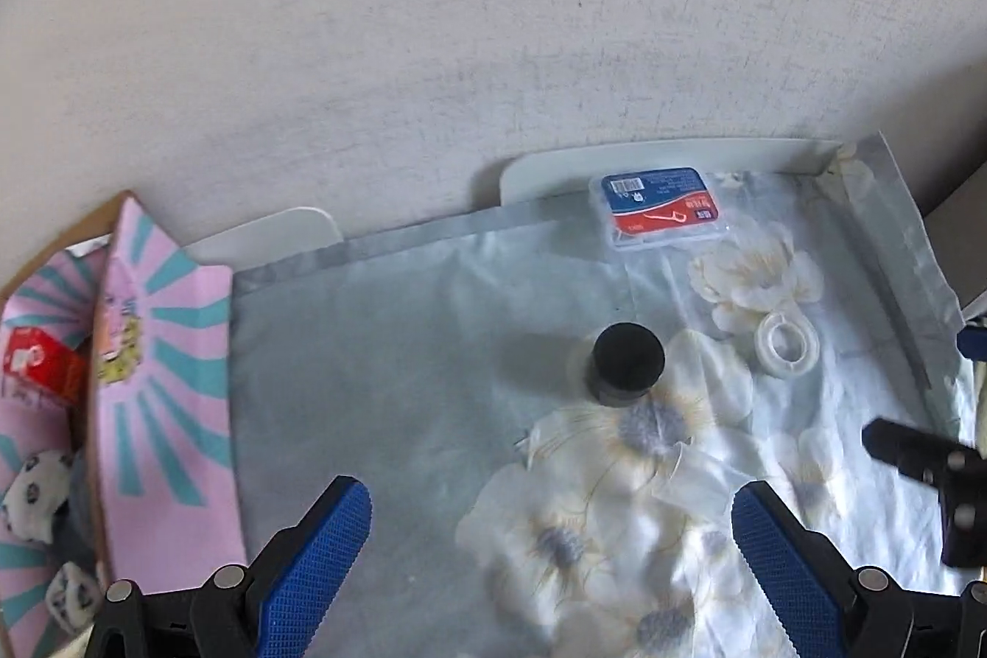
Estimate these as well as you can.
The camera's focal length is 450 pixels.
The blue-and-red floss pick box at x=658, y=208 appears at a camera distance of 10.0 inches.
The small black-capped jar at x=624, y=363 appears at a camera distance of 8.4 inches.
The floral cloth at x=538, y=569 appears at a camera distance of 7.7 inches.
